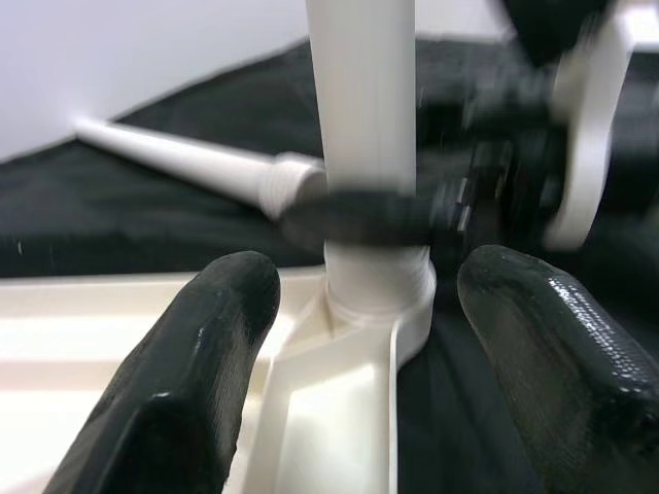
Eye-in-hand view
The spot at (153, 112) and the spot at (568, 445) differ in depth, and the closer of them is the spot at (568, 445).
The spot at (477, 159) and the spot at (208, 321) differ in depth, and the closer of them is the spot at (208, 321).
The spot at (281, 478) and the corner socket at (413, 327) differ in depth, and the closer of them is the spot at (281, 478).
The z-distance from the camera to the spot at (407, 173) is 15.1cm.
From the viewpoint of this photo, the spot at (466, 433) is 15.5cm away.
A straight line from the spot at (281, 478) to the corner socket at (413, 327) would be 7.8cm long.
